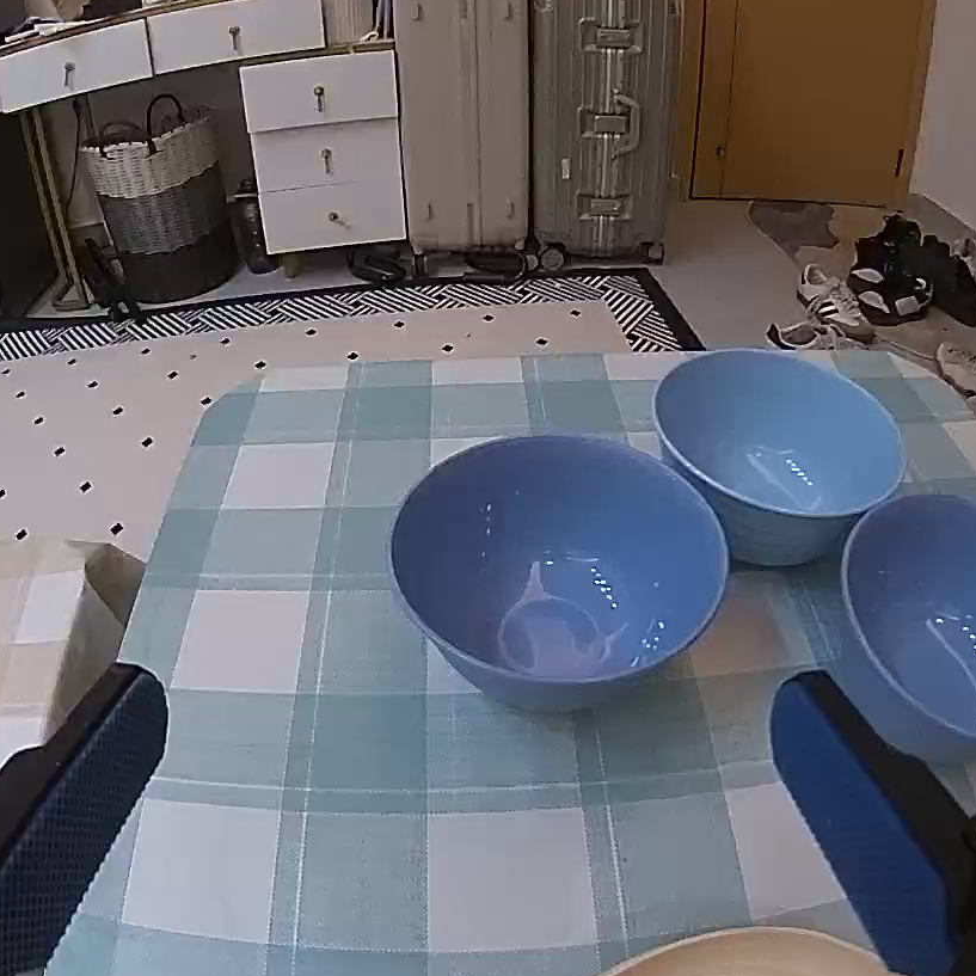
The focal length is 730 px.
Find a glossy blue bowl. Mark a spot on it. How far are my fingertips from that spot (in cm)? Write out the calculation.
Where the fingertips would meet: at (466, 647), depth ≈ 13.1 cm
Glossy blue bowl: at (556, 565), depth ≈ 52.7 cm
Ahead = object depth - fingertip depth = 52.7 - 13.1 = 39.6 cm
Right of the fingertips ≈ 6.5 cm
Down from the fingertips ≈ 4.5 cm
Total distance = √(ahead² + right² + down²) = √(39.6² + 6.5² + 4.5²) = 40.4 cm
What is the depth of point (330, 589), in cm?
55.9
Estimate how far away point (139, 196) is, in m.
1.918
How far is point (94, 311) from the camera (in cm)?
215.2
